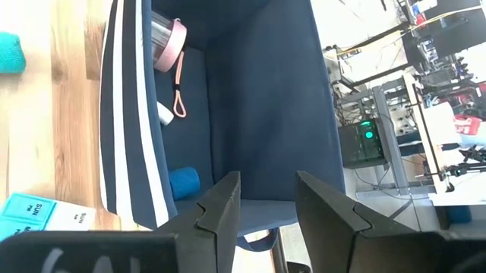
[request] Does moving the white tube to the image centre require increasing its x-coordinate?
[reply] yes
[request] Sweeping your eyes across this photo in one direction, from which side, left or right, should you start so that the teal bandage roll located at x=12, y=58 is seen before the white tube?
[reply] left
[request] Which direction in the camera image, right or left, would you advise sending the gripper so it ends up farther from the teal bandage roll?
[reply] right
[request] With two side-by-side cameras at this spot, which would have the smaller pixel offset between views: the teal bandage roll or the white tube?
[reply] the white tube
